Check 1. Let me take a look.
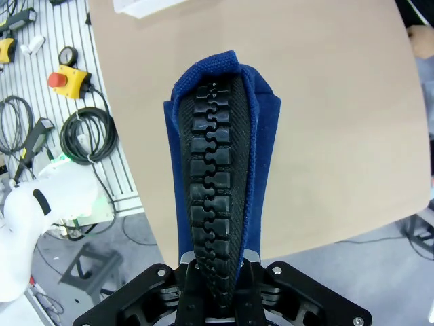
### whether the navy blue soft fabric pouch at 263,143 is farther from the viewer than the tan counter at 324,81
no

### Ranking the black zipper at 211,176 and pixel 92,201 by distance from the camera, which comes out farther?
pixel 92,201

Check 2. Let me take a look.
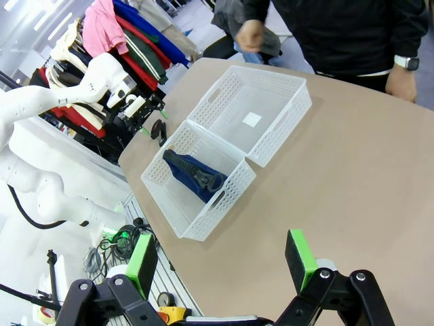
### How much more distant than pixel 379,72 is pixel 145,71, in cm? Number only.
128.5

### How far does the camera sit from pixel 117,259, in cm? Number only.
88.0

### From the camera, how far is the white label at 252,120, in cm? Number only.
63.0

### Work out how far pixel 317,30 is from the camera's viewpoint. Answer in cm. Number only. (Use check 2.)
50.9

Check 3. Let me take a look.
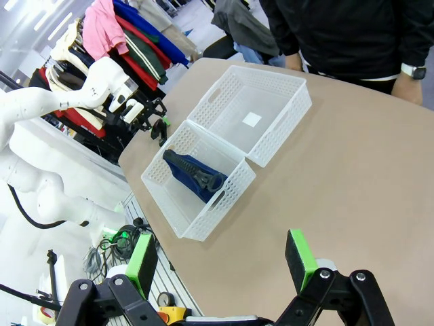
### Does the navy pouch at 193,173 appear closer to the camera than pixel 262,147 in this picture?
no

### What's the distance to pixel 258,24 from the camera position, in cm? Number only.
186.8

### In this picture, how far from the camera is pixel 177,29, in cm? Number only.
292.3

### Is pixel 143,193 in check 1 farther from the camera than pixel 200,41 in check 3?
no

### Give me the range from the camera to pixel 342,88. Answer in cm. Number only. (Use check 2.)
50.1

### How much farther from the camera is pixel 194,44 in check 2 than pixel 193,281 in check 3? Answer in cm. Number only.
267.9

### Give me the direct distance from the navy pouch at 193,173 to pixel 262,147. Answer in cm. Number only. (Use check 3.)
18.9

